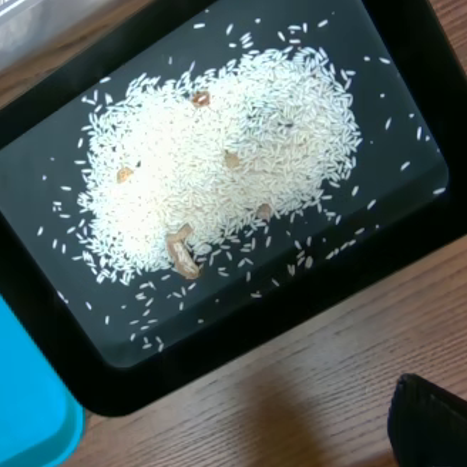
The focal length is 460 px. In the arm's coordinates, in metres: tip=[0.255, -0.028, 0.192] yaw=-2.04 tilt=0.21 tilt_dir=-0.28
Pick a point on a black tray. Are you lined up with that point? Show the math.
Black tray: at (442, 195)
Where the gripper would land: (181, 215)
Error right in the picture ≈ 0.158 m
Error up in the picture ≈ 0.014 m
Picture right, in the arm's axes = (cos(yaw), sin(yaw)) = (cos(-2.04), sin(-2.04)) = (-0.452, -0.892)
Picture up, in the arm's axes = (-sin(yaw), cos(yaw)) = (0.892, -0.452)
Move = error right * picture right + error up * picture up = 0.158 * (-0.452, -0.892) + 0.014 * (0.892, -0.452) = (-0.059, -0.147) m
Target = tip + move = (0.255, -0.028) + (-0.059, -0.147) = (0.196, -0.175) m
Length of the move = sqrt((-0.059)^2 + (-0.147)^2) = 0.158 m
Lined up (within 0.02 m)? 0.158 >= 0.02, so no
